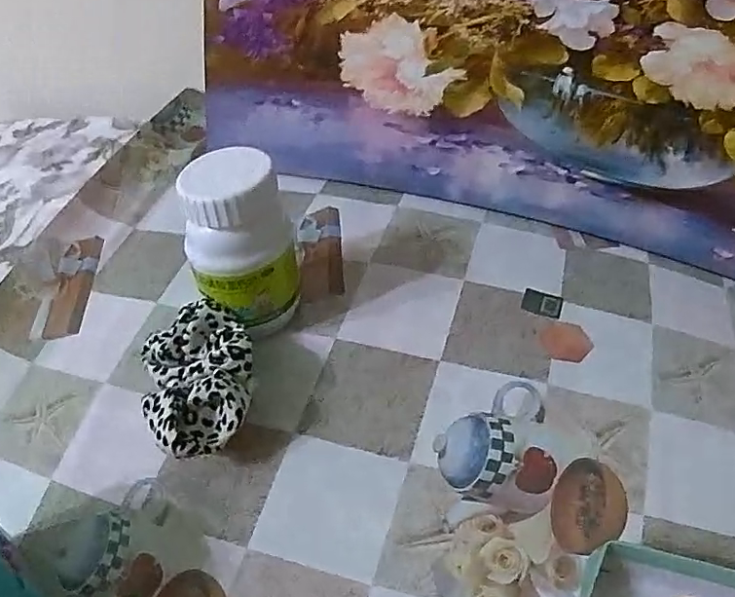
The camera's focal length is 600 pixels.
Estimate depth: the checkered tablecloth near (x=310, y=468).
0.285 meters
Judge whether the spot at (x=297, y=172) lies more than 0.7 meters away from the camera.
No
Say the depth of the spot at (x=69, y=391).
0.324 meters
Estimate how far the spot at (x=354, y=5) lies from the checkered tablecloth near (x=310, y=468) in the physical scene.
0.305 meters
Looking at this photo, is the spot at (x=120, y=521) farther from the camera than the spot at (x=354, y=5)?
No
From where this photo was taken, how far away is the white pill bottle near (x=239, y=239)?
0.294 meters
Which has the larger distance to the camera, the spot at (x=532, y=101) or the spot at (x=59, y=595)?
The spot at (x=532, y=101)
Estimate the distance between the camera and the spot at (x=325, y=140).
0.441 meters
